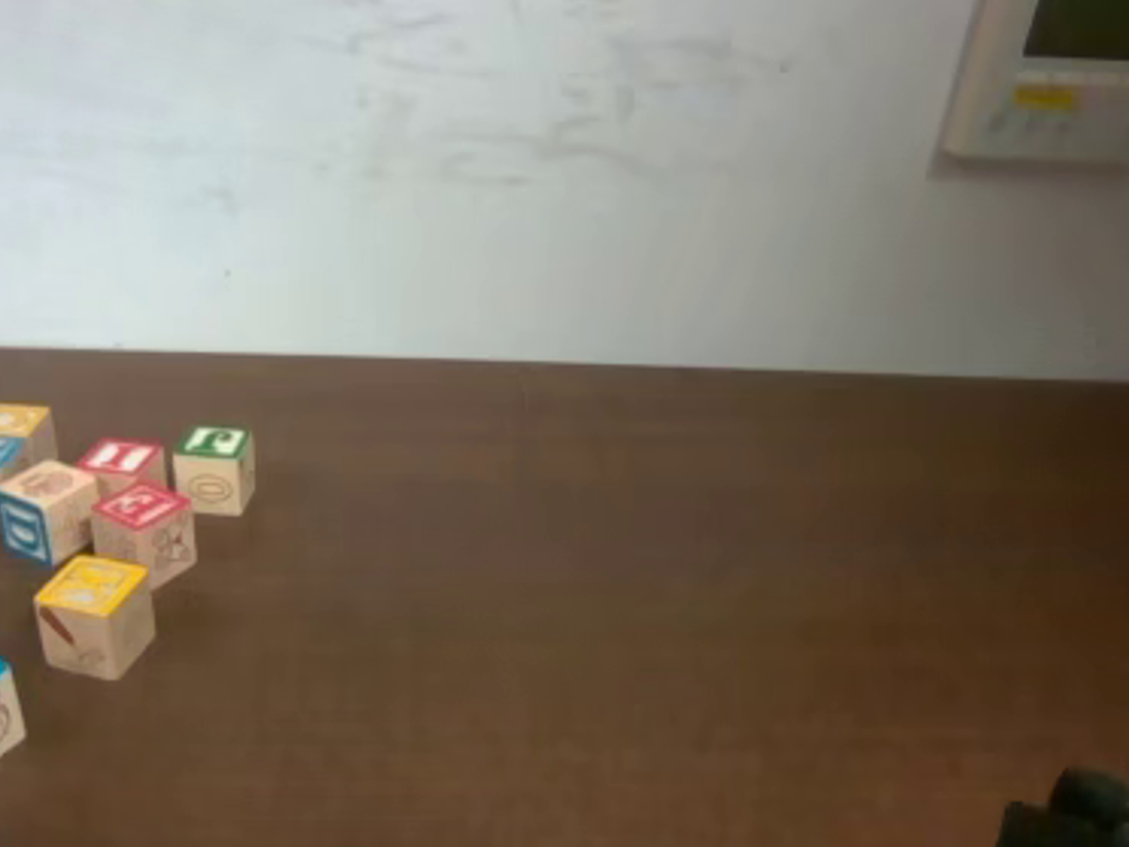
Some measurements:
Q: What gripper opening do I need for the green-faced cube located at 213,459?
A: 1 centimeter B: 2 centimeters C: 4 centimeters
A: C
